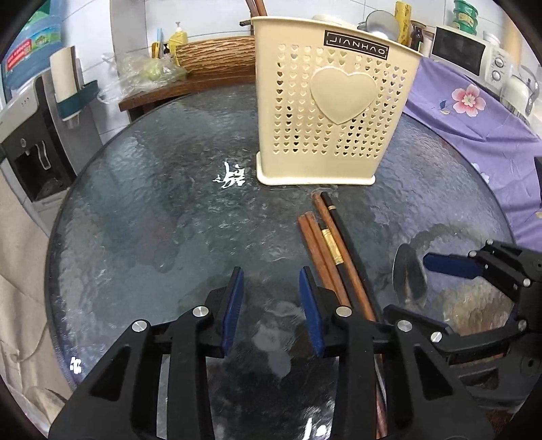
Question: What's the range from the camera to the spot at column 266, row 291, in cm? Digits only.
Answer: 14

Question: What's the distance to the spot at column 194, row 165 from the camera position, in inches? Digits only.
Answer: 9

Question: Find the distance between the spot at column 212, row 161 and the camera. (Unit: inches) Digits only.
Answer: 9

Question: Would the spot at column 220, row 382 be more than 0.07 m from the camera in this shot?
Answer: yes

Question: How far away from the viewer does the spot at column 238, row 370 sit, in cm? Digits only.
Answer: 10

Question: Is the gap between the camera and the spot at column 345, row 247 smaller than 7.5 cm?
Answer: no

